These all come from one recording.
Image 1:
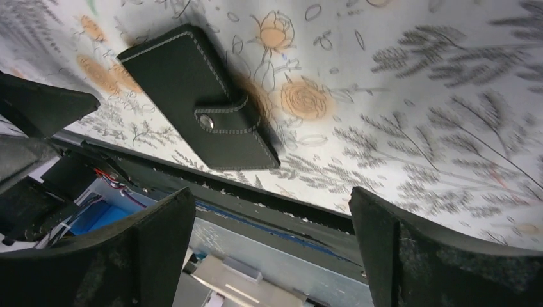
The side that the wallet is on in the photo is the left.
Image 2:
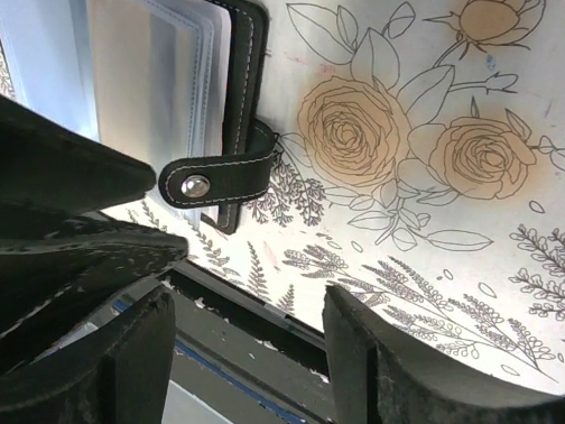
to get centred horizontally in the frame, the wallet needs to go right.
